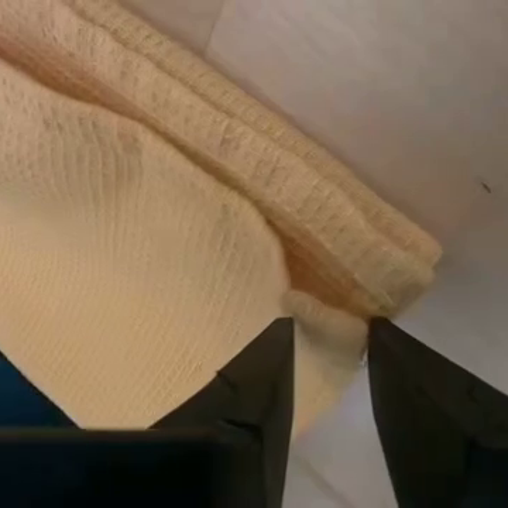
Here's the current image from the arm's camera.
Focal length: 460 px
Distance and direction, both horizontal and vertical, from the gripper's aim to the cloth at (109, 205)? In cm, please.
left 6.5; up 2.2

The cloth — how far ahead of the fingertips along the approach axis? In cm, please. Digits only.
3.8

